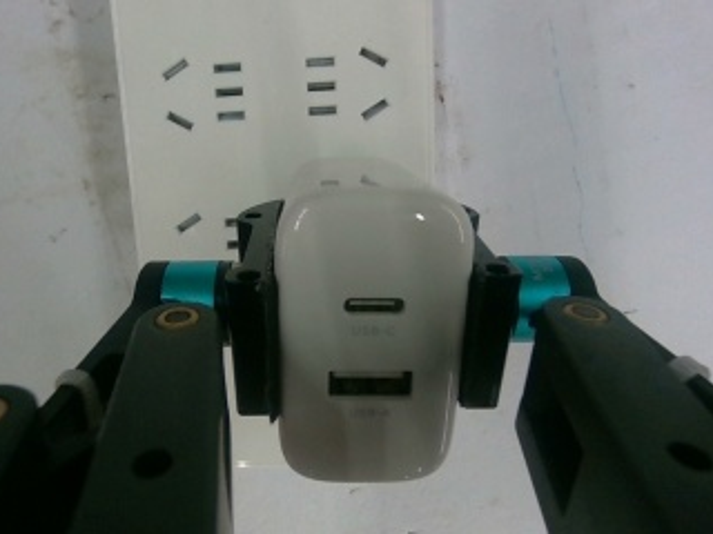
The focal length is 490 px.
1. Please give distance of the white charger at x=370, y=343 from the power strip at x=272, y=101. Roughly is fine. Use a full sentence.
Measured in 3D, the distance from the white charger at x=370, y=343 to the power strip at x=272, y=101 is 3 in.
2. How far back from the lens is the spot at x=368, y=27? Roughly is fine. Use a full sentence.
The range from the camera to the spot at x=368, y=27 is 5 in.
3. Calculate the distance from the spot at x=388, y=248 to the spot at x=642, y=85. Roughly is fine. Use a full sentence.
Taking depth into account, the spot at x=388, y=248 and the spot at x=642, y=85 are 5 in apart.
4. The power strip at x=272, y=101 or the white charger at x=370, y=343, which one's closer? Use a full sentence.
In the depth comparison of the white charger at x=370, y=343 and the power strip at x=272, y=101, the closer one is the white charger.
5. Which sits further from the lens, the spot at x=524, y=85 or the spot at x=540, y=334? Use a full sentence.
Between the spot at x=540, y=334 and the spot at x=524, y=85, the one lying at greater depth is the spot at x=524, y=85.
